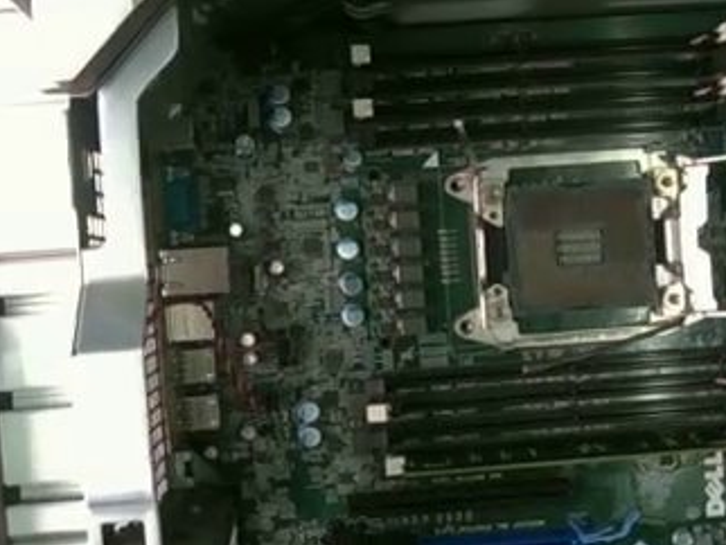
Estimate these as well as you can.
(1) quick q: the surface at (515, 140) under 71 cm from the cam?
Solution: yes
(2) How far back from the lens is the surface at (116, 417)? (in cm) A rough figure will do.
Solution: It's about 20 cm away.
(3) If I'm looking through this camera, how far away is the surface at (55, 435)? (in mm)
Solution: Close to 362 mm.
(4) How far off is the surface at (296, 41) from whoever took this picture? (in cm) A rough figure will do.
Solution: 35 cm, roughly.
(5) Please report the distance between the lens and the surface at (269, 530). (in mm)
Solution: Roughly 349 mm from the viewpoint.
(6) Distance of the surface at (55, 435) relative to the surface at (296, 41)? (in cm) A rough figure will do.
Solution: Estimated: 19 cm.
